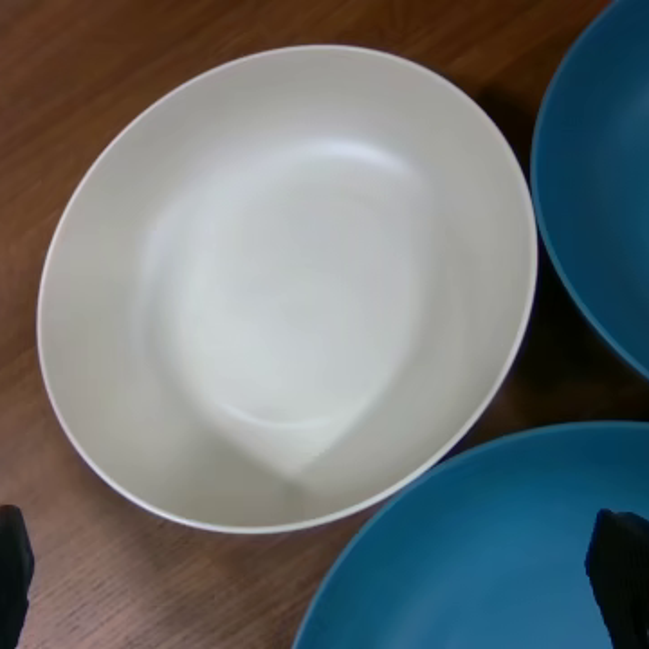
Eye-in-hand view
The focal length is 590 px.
**Question:** Determine the axial distance between the fingertips and the white bowl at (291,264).
**Answer:** 19.1 centimeters.

**Question:** Determine the axial distance between the fingertips and the dark blue plate at (457,575).
**Answer:** 7.9 centimeters.

**Question:** How big is the sideways gap from the hand to the white bowl, and which way?
**Answer:** 1.7 centimeters to the left.

**Question:** The gripper needs to line up with the dark blue plate at (457,575); what side-to-side move does that take?
**Answer:** 4.6 centimeters to the right.

